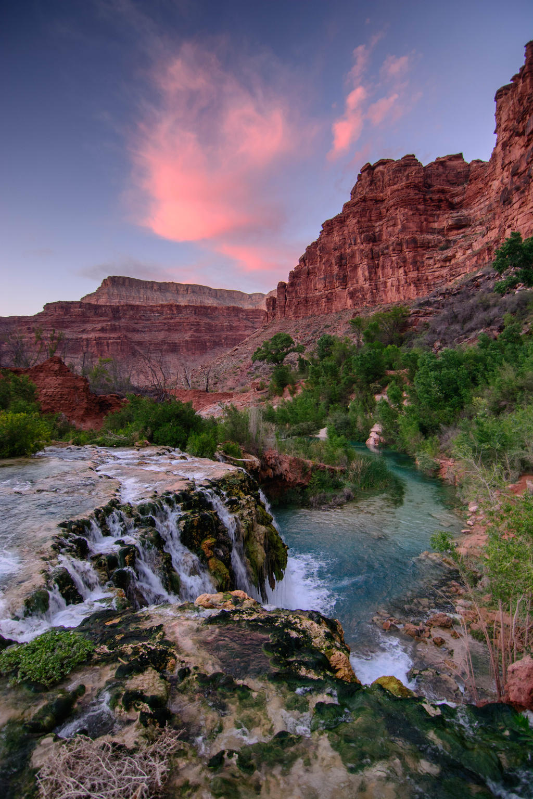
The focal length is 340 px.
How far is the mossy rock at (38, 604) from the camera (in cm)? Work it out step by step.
Endpoints: (36, 589), (36, 614)
Real span ~ 26.4 cm
Span in pixels = 614 - 589 = 25 px
Depth = focal length * real span / span in pixels = 340 * 26.4 / 25 = 359.0 cm
